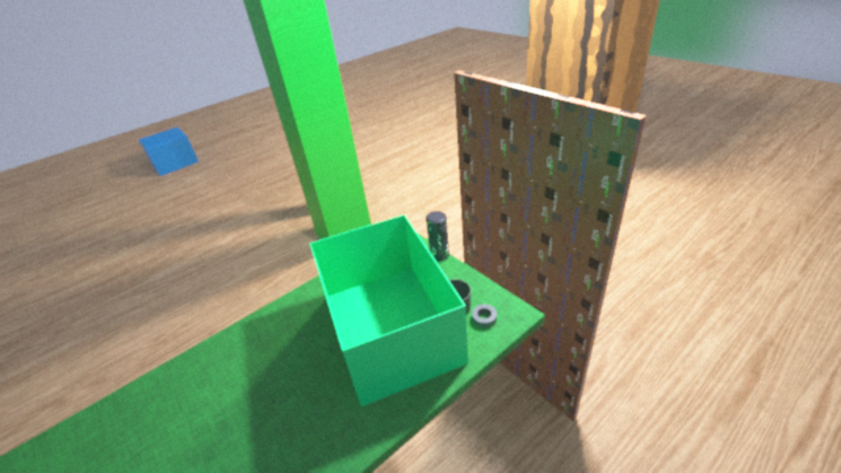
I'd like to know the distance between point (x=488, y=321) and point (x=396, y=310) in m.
0.221
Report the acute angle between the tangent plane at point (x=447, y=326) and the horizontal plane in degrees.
90
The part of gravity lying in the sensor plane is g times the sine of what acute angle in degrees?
52
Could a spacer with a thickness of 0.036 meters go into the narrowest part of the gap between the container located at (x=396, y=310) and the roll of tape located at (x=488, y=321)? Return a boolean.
true
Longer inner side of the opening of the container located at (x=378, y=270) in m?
0.328
